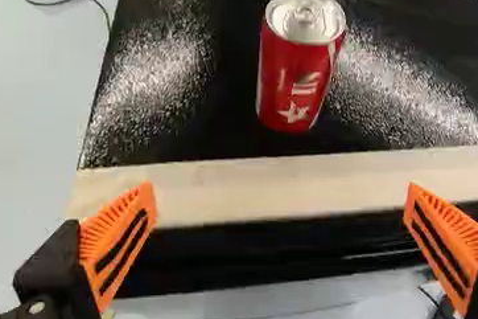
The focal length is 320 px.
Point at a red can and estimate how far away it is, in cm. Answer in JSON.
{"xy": [303, 25], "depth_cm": 20.8}
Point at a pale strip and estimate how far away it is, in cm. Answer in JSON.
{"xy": [221, 191], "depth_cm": 24.6}
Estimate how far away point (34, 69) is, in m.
1.239
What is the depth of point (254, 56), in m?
0.333
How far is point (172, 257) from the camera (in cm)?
21.8
